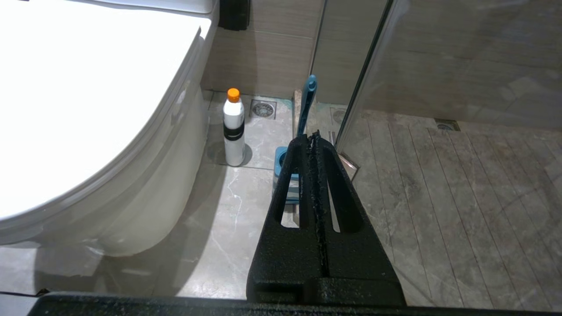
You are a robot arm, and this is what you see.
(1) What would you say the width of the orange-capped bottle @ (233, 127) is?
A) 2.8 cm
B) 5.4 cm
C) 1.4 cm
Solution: B)
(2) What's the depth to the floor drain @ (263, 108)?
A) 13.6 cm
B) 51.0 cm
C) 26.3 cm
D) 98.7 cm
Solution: D)
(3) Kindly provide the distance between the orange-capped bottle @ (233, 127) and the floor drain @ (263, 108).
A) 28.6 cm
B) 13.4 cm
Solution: A)
